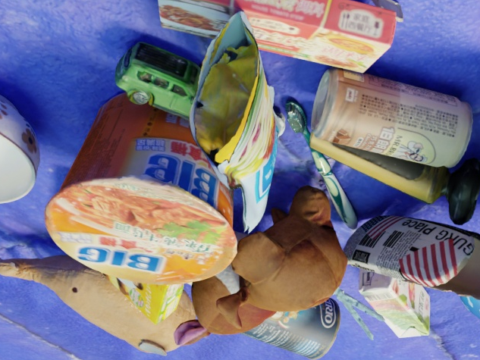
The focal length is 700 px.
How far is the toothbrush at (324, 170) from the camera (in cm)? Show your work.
Edge pixels: (287, 99), (354, 229)
Real size across the line of sight ≈ 13.4 cm
Size in the image = sqrt((354 - 287)^2 + (229 - 99)^2) = 146 px
Depth = focal length * real size / size in the image = 700 * 13.4 / 146 = 64.2 cm
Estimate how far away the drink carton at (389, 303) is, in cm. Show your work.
Edge pixels: (358, 291), (430, 311)
Real size across the line of sight ≈ 8.3 cm
Size in the image = sqrt((430 - 358)^2 + (311 - 291)^2) = 75 px
Depth = focal length * real size / size in the image = 700 * 8.3 / 75 = 77.5 cm
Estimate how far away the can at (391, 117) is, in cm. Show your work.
Edge pixels: (313, 101), (470, 138)
Real size across the line of sight ≈ 12.6 cm
Size in the image = sqrt((470 - 313)^2 + (138 - 101)^2) = 161 px
Depth = focal length * real size / size in the image = 700 * 12.6 / 161 = 54.8 cm
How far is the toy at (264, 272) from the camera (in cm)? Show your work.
Edge pixels: (178, 344), (329, 203)
Real size across the line of sight ≈ 20.0 cm
Size in the image = sqrt((329 - 178)^2 + (344 - 203)^2) = 207 px
Depth = focal length * real size / size in the image = 700 * 20.0 / 207 = 67.6 cm
